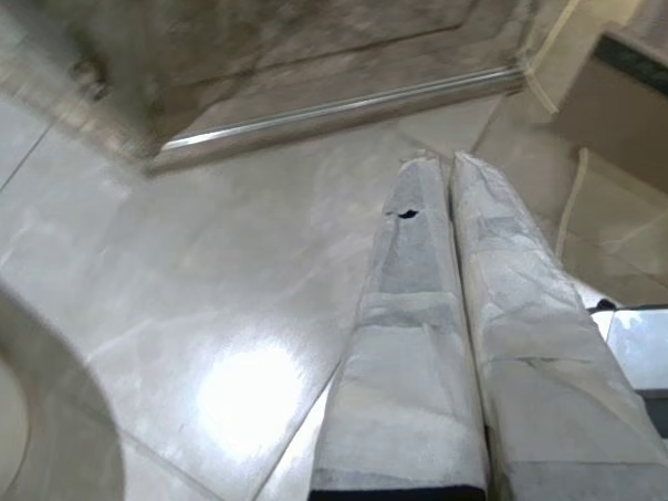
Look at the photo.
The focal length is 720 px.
| depth reading for the point at (x=232, y=441) (centimetres) | 67.2 |
| the point at (x=39, y=394) observed depth (centimetres) | 69.6 |
| the point at (x=281, y=500) compared to the point at (x=424, y=37), nearer | point at (x=281, y=500) |
| the point at (x=259, y=408) depth from viewpoint (centimetres) | 67.6 |
| the point at (x=162, y=361) distance from viewpoint (centimetres) | 69.3 |
| range the point at (x=232, y=441) to the point at (x=162, y=361) (centimetres) | 10.1 |
| the point at (x=501, y=150) range from camera (centimetres) | 72.2 |
